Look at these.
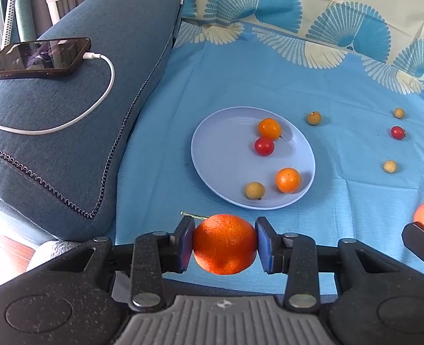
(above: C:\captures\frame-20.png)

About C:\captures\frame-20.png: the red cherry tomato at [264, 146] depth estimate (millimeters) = 401
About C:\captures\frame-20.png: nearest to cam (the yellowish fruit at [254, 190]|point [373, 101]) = yellowish fruit at [254, 190]
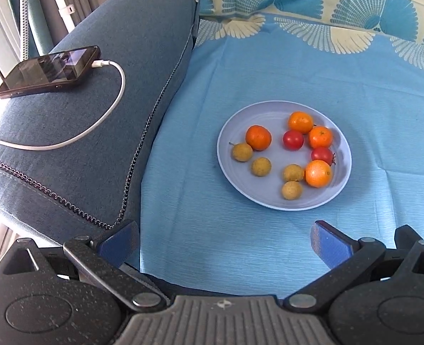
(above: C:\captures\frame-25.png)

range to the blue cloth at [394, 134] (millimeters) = 381
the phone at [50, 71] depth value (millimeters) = 270
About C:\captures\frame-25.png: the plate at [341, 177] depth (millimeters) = 331
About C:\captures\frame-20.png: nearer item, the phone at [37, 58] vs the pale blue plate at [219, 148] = phone
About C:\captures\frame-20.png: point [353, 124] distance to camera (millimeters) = 485
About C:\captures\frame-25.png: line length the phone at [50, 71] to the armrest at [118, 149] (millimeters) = 135
